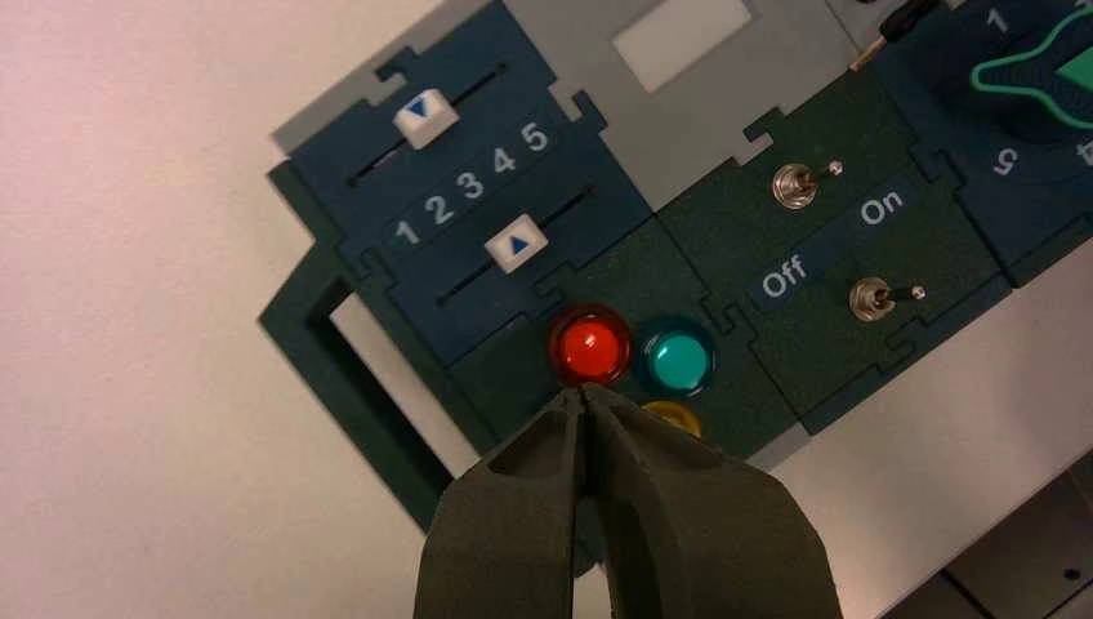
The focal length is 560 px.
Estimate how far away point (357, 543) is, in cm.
30.7
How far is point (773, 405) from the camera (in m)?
0.217
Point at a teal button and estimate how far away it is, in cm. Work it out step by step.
Position in the image: (677, 355)
Edges: (651, 361), (709, 361)
Size in pixels = 709 - 651 = 58 px
Actual size ≈ 2.2 cm
Distance = focal length * actual size / size in pixels = 560 * 2.2 / 58 = 21.2 cm
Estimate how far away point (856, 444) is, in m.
0.307
